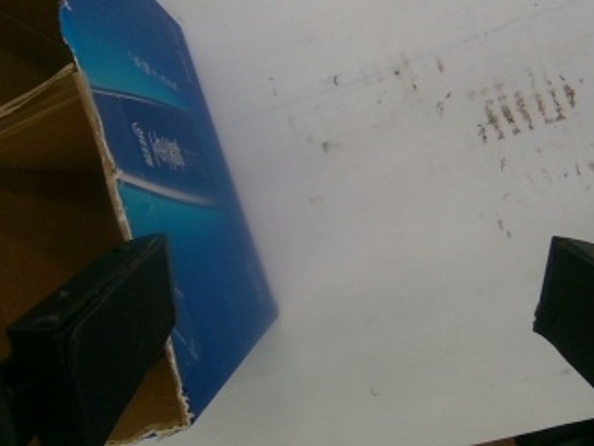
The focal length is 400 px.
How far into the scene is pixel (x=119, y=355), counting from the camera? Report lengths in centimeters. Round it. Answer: 7
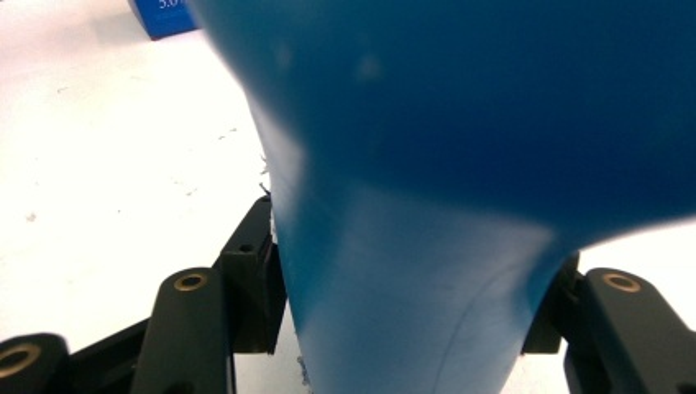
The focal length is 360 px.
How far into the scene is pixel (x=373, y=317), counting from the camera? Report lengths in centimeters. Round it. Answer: 6
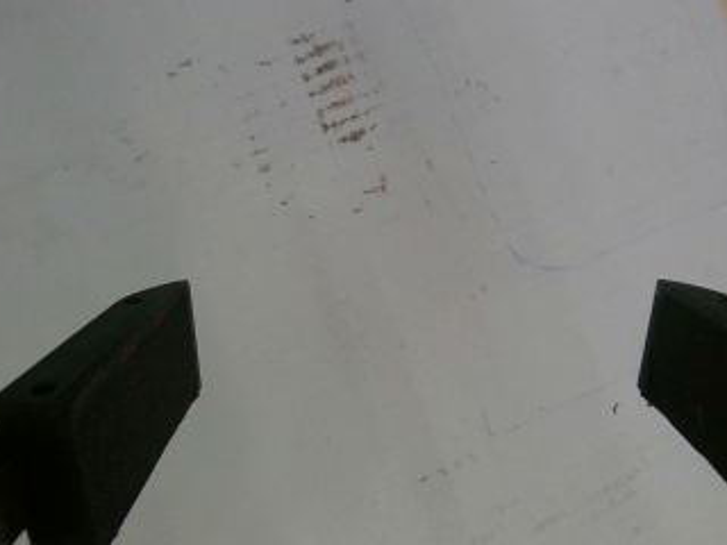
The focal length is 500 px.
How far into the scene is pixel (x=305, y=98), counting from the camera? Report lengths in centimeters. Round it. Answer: 29
